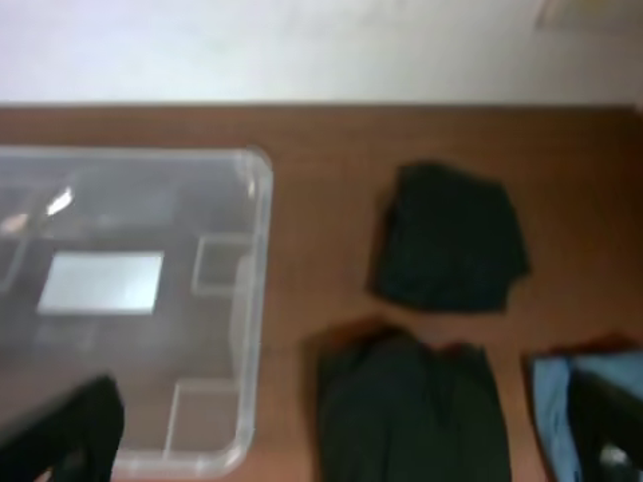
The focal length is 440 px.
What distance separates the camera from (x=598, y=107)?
678mm

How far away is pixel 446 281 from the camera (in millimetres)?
490

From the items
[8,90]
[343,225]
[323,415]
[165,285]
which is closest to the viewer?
[323,415]

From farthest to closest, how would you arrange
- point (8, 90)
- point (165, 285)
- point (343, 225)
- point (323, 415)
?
point (8, 90)
point (343, 225)
point (165, 285)
point (323, 415)

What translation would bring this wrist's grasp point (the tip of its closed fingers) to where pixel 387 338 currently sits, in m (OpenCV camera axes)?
(0.070, 0.070, 0.371)

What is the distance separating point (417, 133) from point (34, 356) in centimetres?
54.8

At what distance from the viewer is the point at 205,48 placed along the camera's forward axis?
22.51 inches

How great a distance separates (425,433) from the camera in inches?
15.47

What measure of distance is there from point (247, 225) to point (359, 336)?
0.18m

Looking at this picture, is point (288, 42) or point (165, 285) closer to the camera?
point (165, 285)

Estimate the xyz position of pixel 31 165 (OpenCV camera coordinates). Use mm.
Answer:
(-278, -73, 418)

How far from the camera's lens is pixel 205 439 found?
0.41 metres

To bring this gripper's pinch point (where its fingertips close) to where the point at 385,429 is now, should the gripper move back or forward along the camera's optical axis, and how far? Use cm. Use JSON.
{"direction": "forward", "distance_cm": 29.4}

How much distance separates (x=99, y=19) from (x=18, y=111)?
213 mm

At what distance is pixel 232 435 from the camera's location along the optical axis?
41.1 cm

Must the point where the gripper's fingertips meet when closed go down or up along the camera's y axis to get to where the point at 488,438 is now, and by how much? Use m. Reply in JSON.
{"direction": "down", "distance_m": 0.149}

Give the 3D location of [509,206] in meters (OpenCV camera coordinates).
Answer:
(0.237, -0.043, 0.541)

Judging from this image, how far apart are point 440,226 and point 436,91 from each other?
0.25 meters

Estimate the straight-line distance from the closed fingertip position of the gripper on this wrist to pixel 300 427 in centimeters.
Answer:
35.6

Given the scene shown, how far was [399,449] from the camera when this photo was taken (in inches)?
15.08

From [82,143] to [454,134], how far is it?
20.82 inches

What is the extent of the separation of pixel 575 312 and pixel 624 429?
484 millimetres

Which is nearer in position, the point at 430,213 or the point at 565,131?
the point at 430,213

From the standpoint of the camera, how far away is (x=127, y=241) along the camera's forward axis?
0.51m

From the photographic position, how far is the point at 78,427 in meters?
0.08

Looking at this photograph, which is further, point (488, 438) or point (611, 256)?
point (611, 256)

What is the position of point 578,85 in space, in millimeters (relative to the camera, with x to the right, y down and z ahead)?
(385, -234, 639)
